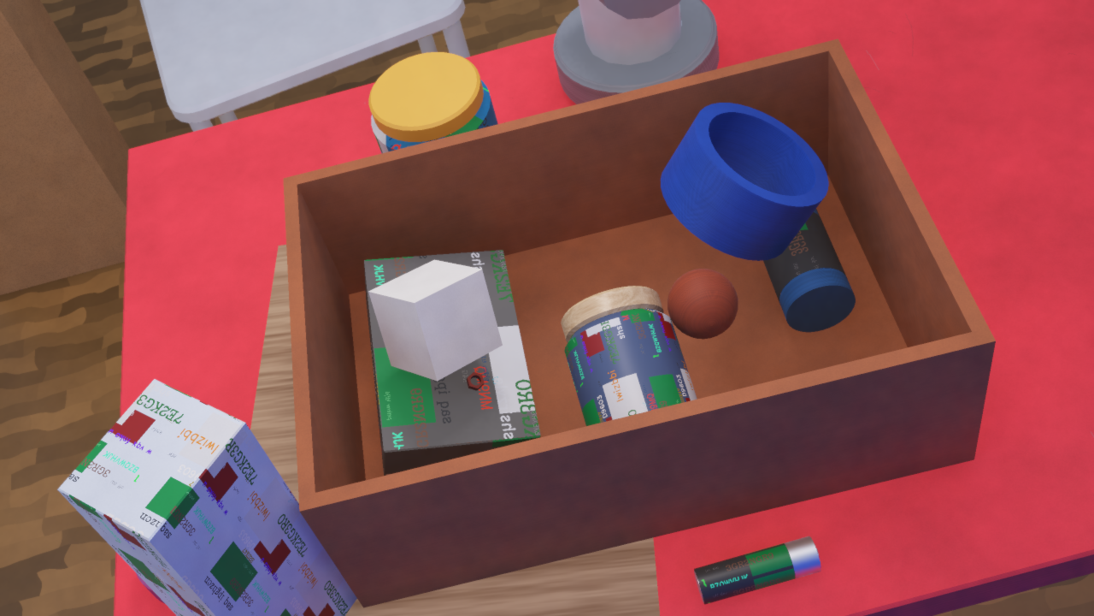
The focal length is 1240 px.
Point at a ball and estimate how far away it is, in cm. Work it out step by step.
Location: (702, 304)
Endpoints: (667, 303), (738, 303)
Span in pixels = 738 - 667 = 71 px
Actual span ≈ 4.2 cm
Depth = focal length × actual span / span in pixels = 1240 × 4.2 / 71 = 73.4 cm
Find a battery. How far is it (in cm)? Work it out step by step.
Location: (757, 570)
Endpoints: (698, 586), (818, 552)
Span in pixels = √((818 - 698)² + (586 - 552)²) = 125 px
Actual span ≈ 7.1 cm
Depth = focal length × actual span / span in pixels = 1240 × 7.1 / 125 = 70.4 cm
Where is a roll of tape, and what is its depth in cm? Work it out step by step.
Location: (731, 198)
Endpoints: (680, 143), (805, 221)
Span in pixels = √((805 - 680)² + (221 - 143)²) = 147 px
Actual span ≈ 9.0 cm
Depth = focal length × actual span / span in pixels = 1240 × 9.0 / 147 = 75.9 cm
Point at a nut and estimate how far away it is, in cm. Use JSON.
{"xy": [479, 377], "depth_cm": 77.6}
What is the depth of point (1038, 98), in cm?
91.8
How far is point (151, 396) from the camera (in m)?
0.629
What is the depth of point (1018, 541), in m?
0.708
